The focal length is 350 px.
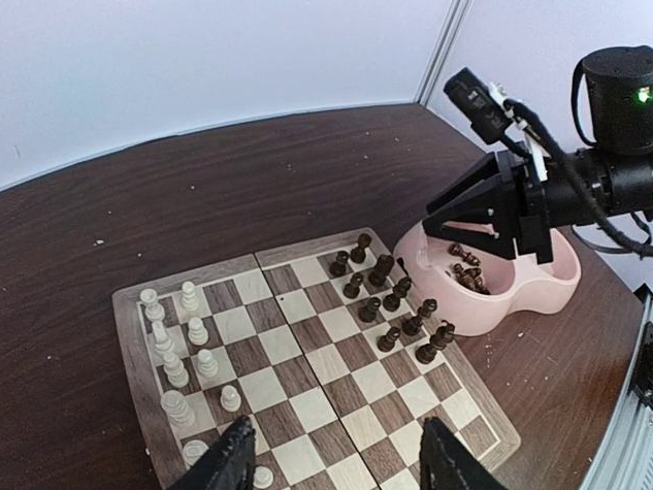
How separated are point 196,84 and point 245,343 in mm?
418

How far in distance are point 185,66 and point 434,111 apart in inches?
25.05

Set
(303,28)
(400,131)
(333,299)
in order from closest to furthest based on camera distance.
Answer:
(333,299) < (303,28) < (400,131)

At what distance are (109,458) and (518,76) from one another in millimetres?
912

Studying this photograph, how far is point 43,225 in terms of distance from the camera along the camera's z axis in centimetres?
32.6

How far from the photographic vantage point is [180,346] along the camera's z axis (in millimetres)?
257

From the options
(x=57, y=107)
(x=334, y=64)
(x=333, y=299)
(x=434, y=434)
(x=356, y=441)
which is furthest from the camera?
(x=334, y=64)

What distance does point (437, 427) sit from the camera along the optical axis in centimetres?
8.1

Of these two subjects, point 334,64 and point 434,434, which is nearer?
point 434,434

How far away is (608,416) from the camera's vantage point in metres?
0.307

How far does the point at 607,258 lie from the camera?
55.1cm

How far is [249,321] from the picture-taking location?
0.287 metres

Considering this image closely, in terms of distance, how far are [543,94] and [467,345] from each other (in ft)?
1.933

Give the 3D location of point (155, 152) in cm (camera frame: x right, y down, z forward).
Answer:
(-25.2, -13.7, 45.7)

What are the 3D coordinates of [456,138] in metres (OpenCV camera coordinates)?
(0.287, -0.237, 0.710)

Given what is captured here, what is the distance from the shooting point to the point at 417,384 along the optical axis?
0.915 ft

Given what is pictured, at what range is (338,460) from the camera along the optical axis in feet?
0.729

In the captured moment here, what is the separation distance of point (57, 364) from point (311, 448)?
0.234 metres

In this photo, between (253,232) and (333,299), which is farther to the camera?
(253,232)

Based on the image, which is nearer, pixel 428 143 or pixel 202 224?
pixel 202 224

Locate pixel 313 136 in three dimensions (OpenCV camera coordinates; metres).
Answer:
(-0.023, -0.183, 0.567)

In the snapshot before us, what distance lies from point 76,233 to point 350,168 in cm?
39.1

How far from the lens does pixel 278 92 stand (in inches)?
23.16
